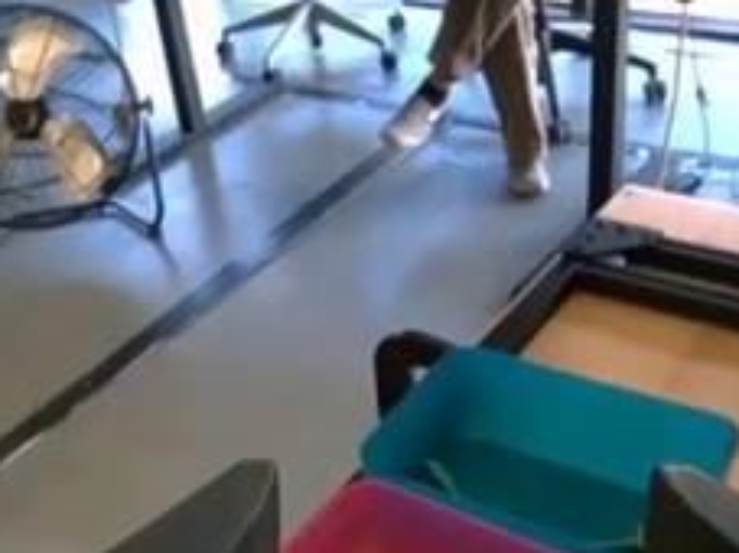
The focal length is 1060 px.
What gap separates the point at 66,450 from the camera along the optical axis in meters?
2.083

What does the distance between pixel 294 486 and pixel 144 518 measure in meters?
0.276

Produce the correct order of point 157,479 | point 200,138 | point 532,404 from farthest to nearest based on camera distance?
1. point 200,138
2. point 157,479
3. point 532,404

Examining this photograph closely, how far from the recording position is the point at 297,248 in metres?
2.701

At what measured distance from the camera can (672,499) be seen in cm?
9.8

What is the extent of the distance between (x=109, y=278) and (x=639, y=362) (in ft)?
6.860

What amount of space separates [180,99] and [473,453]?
280.0 cm

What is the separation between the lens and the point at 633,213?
0.889 metres

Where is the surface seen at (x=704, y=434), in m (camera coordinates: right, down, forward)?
(0.190, 0.090, 0.594)

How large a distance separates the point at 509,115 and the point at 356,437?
113.8 cm

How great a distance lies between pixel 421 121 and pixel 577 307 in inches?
87.00

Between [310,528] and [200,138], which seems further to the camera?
[200,138]

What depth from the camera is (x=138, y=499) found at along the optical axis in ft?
6.343

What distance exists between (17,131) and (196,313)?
0.688m

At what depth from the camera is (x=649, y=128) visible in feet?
9.714

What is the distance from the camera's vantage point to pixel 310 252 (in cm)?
267.9

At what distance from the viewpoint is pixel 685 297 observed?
2.578 feet

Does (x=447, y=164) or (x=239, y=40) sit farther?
(x=239, y=40)

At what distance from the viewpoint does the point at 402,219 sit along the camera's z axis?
278.4cm

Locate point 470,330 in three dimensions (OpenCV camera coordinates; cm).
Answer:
(22.1, 12.0, 231.7)

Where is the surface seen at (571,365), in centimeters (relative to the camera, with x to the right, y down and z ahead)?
(14.4, 6.4, 75.1)

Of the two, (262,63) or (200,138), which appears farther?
(262,63)

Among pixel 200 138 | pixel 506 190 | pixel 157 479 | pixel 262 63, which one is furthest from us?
pixel 262 63
